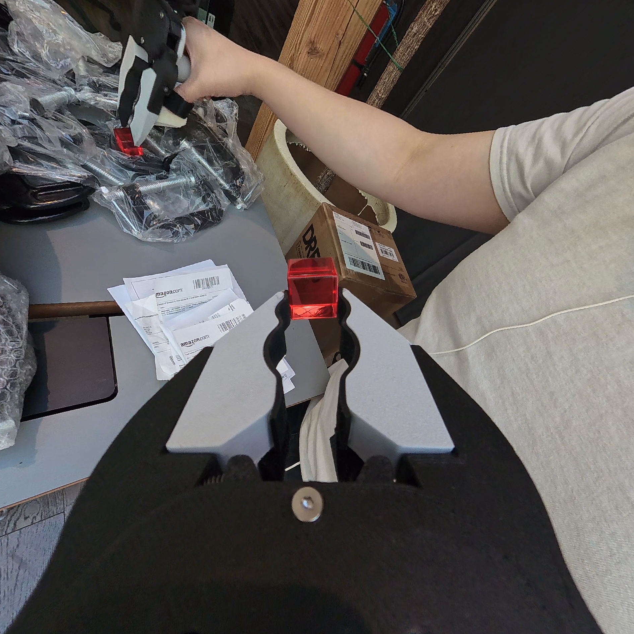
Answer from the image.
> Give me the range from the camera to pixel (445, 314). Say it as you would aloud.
two hundred sixty-five millimetres
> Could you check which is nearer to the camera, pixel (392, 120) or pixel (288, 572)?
pixel (288, 572)
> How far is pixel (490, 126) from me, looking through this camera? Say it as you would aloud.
one thousand five hundred twenty-three millimetres
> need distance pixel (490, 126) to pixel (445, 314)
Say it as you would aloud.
one thousand eight hundred sixty millimetres
